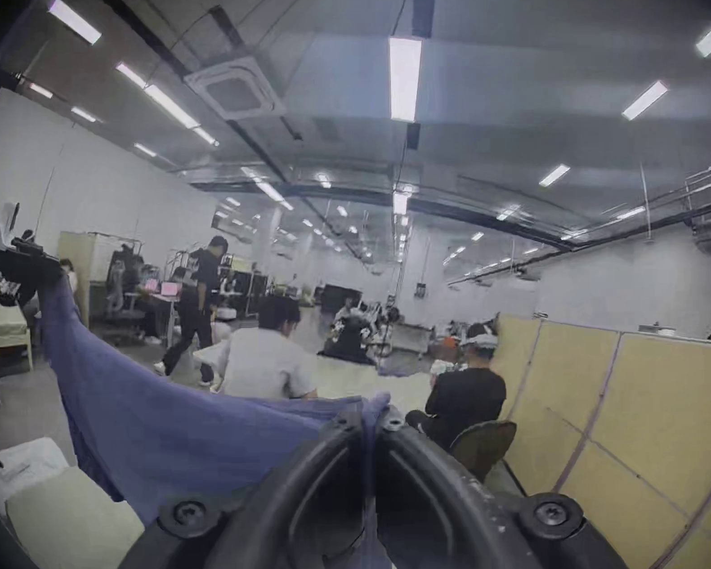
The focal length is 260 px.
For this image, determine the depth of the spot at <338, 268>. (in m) 7.02 m.
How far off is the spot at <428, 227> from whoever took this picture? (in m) 6.58 m.
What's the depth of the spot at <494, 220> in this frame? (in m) 5.59 m.
